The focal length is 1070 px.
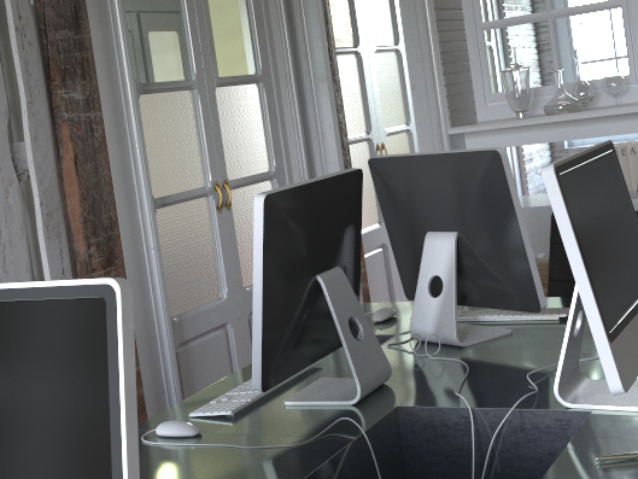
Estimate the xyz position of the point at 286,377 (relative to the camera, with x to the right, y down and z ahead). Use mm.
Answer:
(-72, 294, 2326)

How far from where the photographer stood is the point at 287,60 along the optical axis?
14.9 ft

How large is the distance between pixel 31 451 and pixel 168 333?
2.40m

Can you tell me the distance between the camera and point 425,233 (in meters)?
2.83

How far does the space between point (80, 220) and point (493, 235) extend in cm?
136

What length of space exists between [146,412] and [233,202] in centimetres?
101

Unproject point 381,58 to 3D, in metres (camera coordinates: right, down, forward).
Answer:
(0.33, -0.95, 5.62)

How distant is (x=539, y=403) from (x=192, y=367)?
1.95 m

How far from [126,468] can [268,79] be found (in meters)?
3.44

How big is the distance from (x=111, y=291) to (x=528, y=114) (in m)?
3.62

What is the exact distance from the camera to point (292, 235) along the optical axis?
225 centimetres

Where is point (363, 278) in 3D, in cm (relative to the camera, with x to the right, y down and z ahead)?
(20, 17, 494)

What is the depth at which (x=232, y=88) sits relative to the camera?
428 centimetres

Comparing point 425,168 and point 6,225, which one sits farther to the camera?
point 6,225

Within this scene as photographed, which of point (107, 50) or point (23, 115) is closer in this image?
point (23, 115)

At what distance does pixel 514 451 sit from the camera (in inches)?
86.1

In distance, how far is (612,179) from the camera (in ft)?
7.34

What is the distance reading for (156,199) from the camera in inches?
149

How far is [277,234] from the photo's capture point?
220 centimetres

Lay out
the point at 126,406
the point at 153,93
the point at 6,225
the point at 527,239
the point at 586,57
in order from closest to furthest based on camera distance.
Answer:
the point at 126,406 < the point at 527,239 < the point at 6,225 < the point at 153,93 < the point at 586,57

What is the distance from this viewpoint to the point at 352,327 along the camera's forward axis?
8.52ft

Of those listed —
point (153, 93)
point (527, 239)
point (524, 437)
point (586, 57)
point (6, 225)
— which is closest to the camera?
point (524, 437)

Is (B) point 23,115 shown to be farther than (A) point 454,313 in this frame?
Yes
